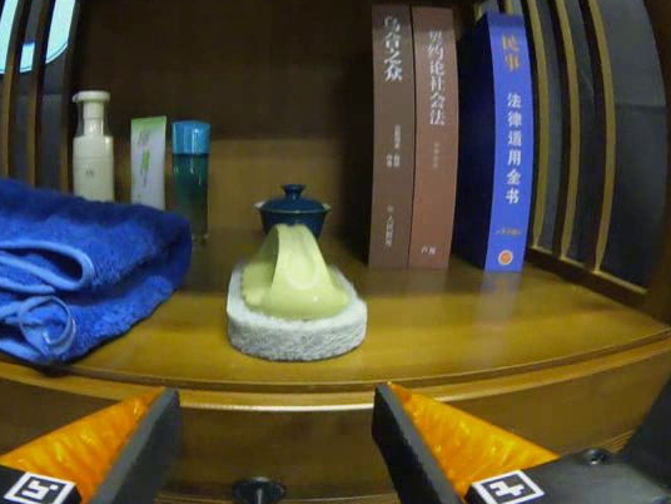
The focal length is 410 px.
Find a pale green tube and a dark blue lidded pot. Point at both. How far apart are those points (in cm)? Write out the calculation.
Pale green tube: pixel (148, 161), depth ~ 39.5 cm
Dark blue lidded pot: pixel (293, 208), depth ~ 38.5 cm
Difference in the image plane ~ 15.7 cm
Depth difference = 39.5 - 38.5 = 1.0 cm
Straight-line distance = sqrt(difference in the image plane**2 + depth difference**2) = sqrt(15.7**2 + 1.0**2) = 15.7 cm
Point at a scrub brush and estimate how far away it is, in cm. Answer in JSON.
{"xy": [293, 275], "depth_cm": 20.0}
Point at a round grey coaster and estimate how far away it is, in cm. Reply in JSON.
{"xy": [297, 334], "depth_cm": 18.1}
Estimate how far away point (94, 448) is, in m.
0.09
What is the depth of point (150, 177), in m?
0.40
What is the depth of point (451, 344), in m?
0.20
